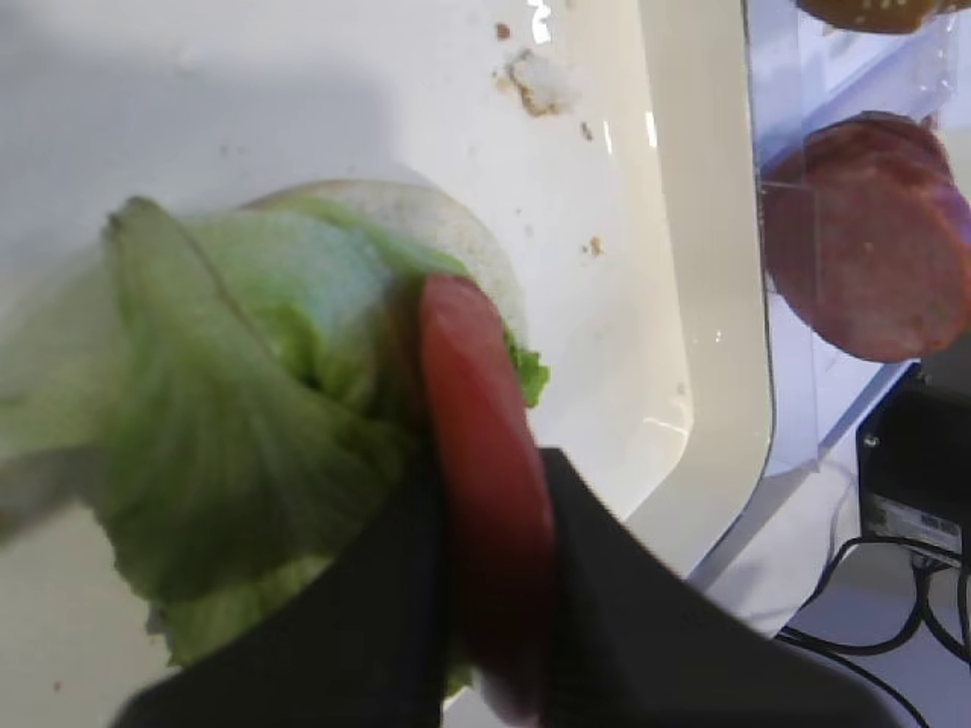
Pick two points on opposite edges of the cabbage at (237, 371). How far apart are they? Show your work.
Actual size ≈ 6.2 cm
Opposite edges: (99, 522), (374, 224)
Apparent size = √((374 − 99)² + (522 − 224)²) = 405 px
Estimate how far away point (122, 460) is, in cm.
10.7
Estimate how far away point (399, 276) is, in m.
0.125
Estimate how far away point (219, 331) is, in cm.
10.0
